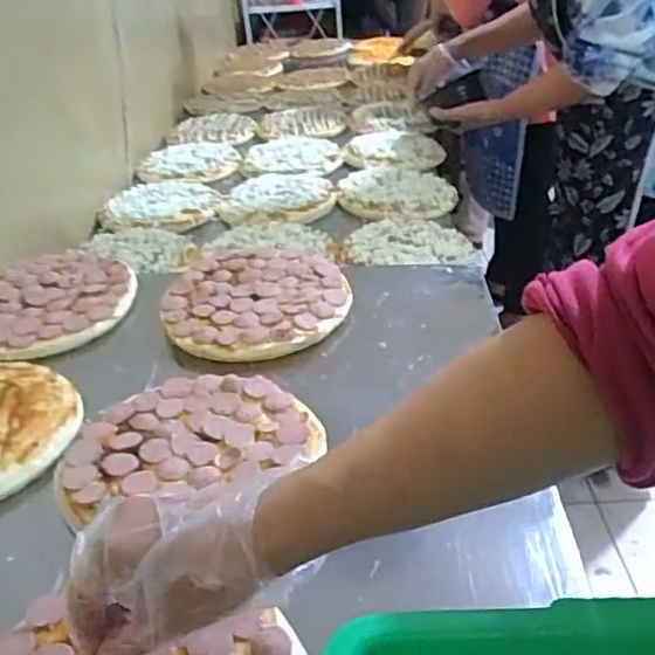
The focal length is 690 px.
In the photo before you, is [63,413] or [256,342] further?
[256,342]

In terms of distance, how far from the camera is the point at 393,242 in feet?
3.31

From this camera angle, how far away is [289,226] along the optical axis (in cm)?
109.5

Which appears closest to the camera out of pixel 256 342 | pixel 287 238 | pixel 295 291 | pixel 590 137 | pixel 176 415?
pixel 176 415

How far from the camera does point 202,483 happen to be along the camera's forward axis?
52.6 centimetres

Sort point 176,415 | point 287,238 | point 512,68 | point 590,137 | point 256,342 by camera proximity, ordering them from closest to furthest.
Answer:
point 176,415 < point 256,342 < point 287,238 < point 590,137 < point 512,68

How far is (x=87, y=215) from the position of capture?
52.07 inches

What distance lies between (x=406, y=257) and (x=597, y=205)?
460 millimetres

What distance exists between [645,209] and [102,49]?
1.05 meters

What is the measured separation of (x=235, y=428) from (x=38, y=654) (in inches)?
8.75

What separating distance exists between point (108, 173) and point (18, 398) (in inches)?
35.78

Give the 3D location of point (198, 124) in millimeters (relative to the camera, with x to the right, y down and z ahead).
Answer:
(-314, -494, 1669)

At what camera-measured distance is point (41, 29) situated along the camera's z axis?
122.3 cm

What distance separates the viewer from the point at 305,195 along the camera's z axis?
1183 millimetres

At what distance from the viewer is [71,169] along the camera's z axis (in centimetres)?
136.3

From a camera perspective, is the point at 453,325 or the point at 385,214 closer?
the point at 453,325

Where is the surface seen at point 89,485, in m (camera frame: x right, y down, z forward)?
(-0.180, 0.120, 0.520)

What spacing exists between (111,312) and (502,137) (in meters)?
1.23

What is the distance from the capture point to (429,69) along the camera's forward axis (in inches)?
58.88

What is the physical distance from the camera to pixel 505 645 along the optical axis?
272 mm

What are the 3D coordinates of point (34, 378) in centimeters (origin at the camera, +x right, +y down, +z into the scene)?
(-28.1, 4.9, 65.8)

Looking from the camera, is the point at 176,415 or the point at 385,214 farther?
the point at 385,214

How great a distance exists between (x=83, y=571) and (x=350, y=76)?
1.88 metres
